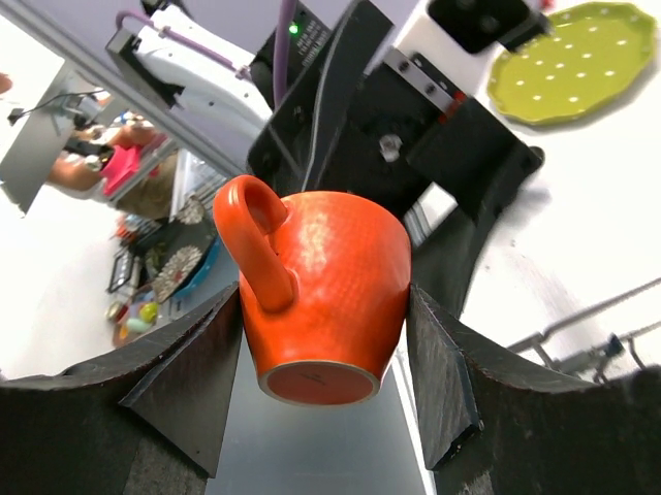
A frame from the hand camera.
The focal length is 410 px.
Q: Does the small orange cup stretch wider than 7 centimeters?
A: no
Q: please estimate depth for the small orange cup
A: 12 centimeters
